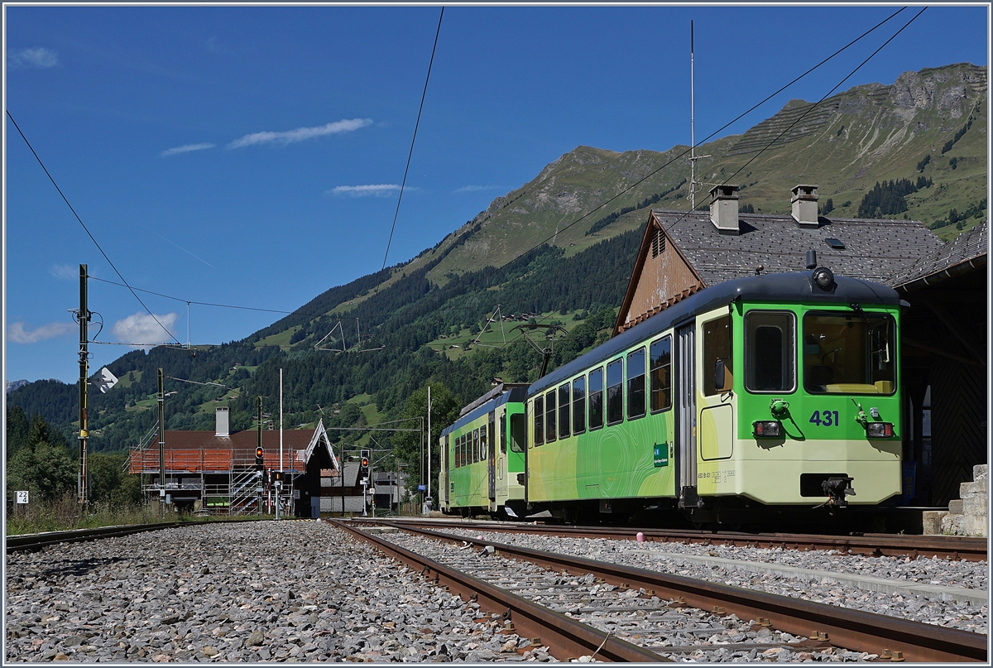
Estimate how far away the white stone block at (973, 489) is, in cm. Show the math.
Endpoints: (959, 491), (987, 487)
True span ≈ 34.7 cm
Span in pixels = √((987 − 959)² + (491 − 487)²) = 28 px
Focal length ≈ 1000 px
Distance = focal length × true span ÷ span in pixels = 1000 × 34.7 ÷ 28 = 1239.3 cm
